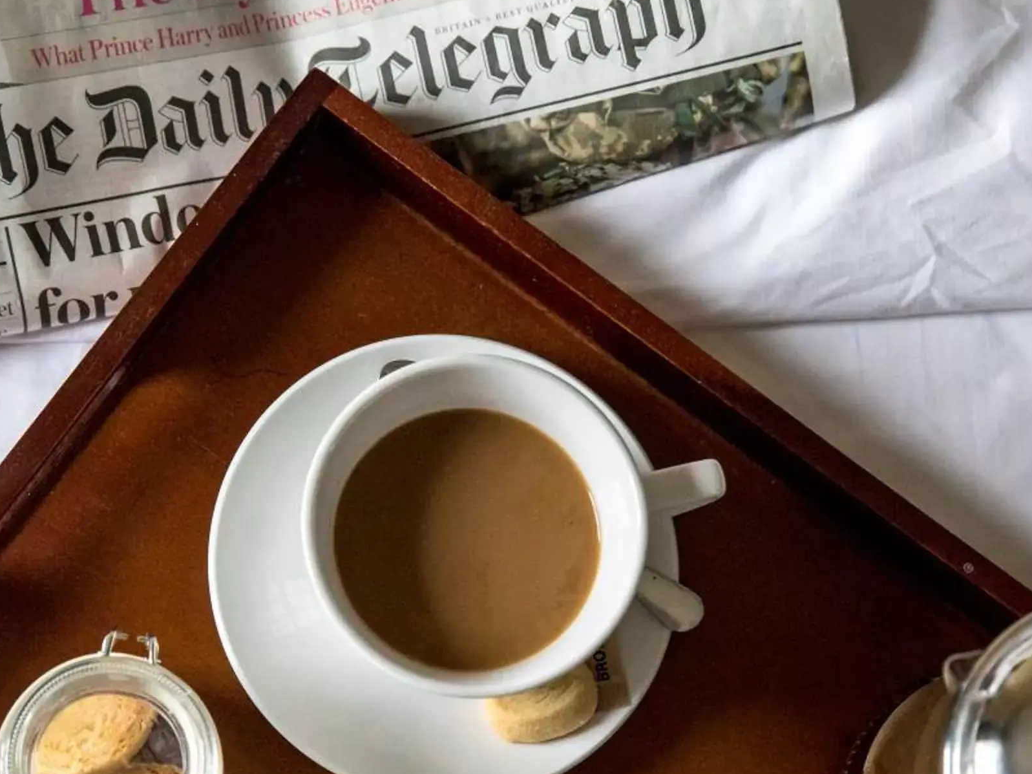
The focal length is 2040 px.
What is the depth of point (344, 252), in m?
0.681
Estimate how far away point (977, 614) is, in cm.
66.9
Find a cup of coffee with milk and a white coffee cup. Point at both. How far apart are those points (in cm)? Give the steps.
Cup of coffee with milk: at (482, 524), depth ~ 63.0 cm
White coffee cup: at (571, 436), depth ~ 62.7 cm
Difference across the image ~ 3.8 cm
Depth difference = 63.0 - 62.7 = 0.3 cm
Total distance = sqrt(difference across the image**2 + depth difference**2) = sqrt(3.8**2 + 0.3**2) = 3.8 cm
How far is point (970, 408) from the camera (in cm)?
72.3
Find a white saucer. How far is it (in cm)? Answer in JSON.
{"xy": [327, 661], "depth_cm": 64.4}
